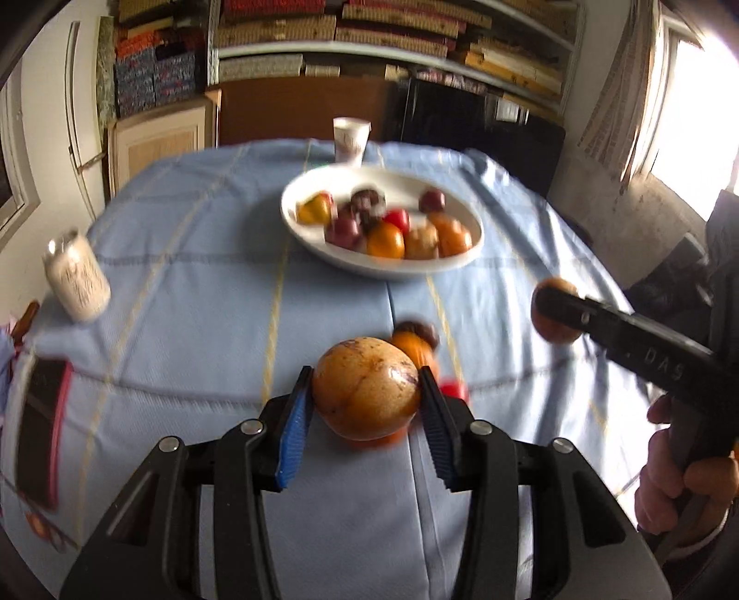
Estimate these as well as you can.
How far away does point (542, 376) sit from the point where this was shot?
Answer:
234mm
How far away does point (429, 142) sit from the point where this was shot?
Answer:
1163mm
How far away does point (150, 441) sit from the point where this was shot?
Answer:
149mm
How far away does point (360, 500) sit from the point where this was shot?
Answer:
151mm
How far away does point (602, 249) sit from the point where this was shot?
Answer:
1122mm
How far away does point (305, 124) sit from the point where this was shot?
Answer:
1096mm
